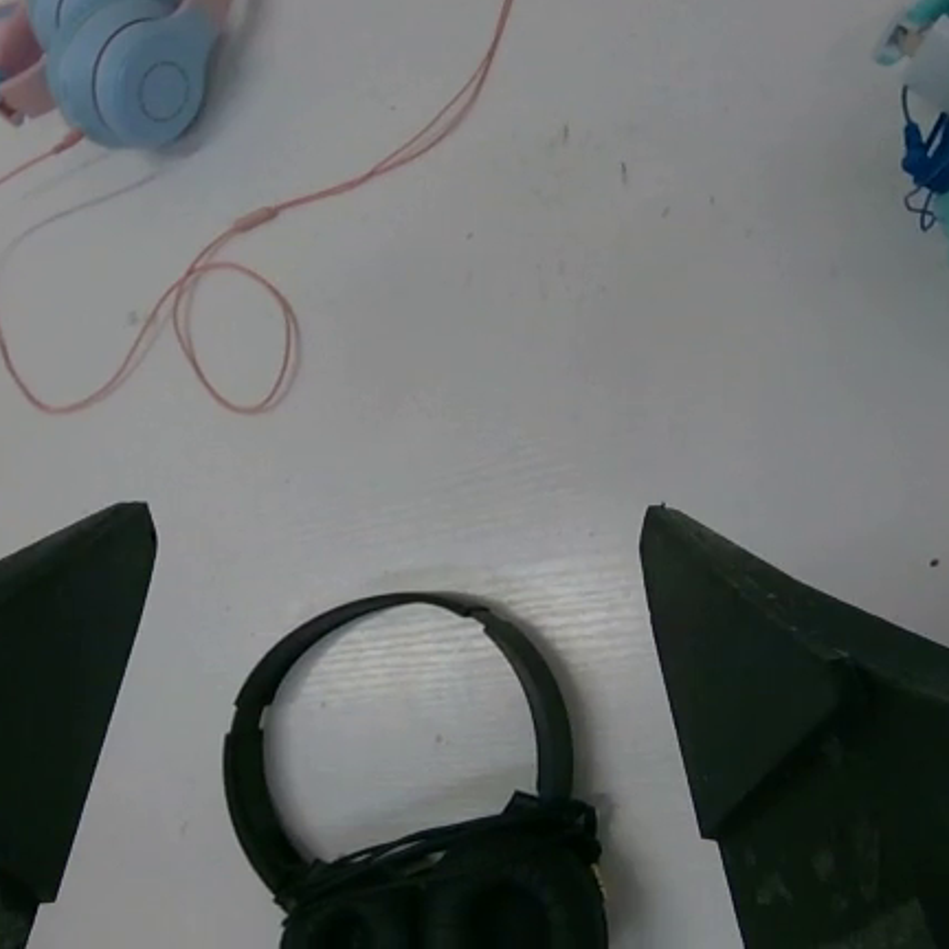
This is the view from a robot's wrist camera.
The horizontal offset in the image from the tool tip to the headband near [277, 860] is 6.0cm left.
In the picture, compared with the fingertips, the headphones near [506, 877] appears lower.
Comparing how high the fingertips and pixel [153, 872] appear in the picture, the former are higher.
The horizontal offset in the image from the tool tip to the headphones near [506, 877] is 3.6cm right.
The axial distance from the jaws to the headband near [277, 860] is 1.2cm.
